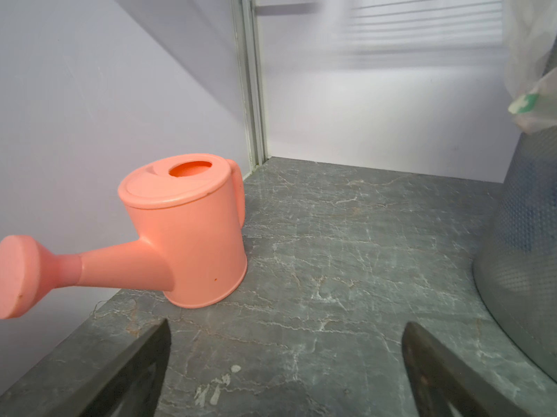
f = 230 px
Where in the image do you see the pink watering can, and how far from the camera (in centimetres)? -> (x=187, y=230), 19.2 cm
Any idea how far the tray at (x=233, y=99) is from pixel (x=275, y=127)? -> Not found
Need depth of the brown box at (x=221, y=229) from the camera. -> Not in this picture
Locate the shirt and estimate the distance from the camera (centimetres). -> No shirt in view
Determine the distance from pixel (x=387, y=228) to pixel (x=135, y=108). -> 36.5 cm
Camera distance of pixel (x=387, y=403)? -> 16.6 cm
